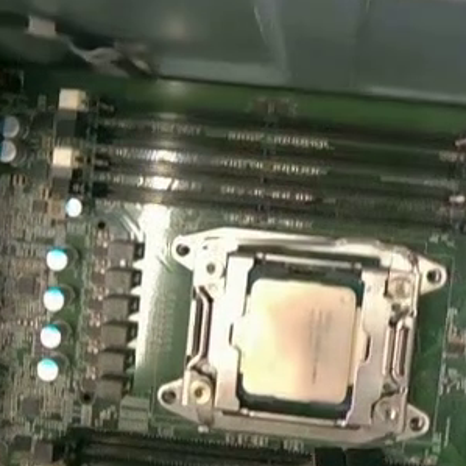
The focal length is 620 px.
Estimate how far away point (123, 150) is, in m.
0.23
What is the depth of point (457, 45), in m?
0.16
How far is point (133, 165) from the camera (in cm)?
23.4
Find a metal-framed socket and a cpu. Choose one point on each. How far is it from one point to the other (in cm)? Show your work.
Metal-framed socket: at (412, 332), depth ≈ 23.1 cm
Cpu: at (298, 338), depth ≈ 22.8 cm
Offset across the image ≈ 4.2 cm
Depth offset = 23.1 - 22.8 = 0.3 cm
Distance = √(offset across the image² + depth offset²) = √(4.2² + 0.3²) = 4.2 cm
